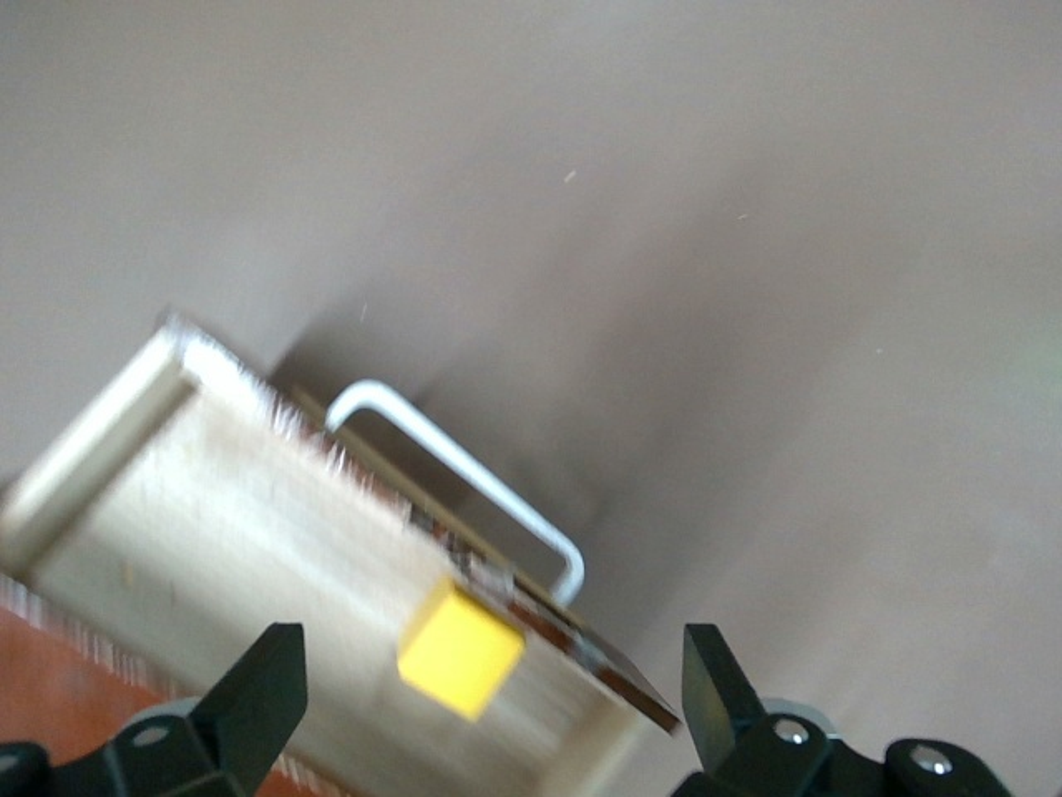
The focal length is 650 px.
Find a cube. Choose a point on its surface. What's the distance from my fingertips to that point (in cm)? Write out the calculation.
Where the fingertips would meet: at (495, 648), depth ≈ 16.4 cm
Cube: at (460, 653), depth ≈ 33.3 cm
Forward = object depth - fingertip depth = 33.3 - 16.4 = 16.9 cm
Right of the fingertips ≈ -2.9 cm
Down from the fingertips ≈ 6.6 cm
Straight-line distance = √(forward² + right² + down²) = √(16.9² + (-2.9)² + 6.6²) = 18.4 cm
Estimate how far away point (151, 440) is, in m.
0.330
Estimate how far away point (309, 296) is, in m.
0.470
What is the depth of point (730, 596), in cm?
54.3
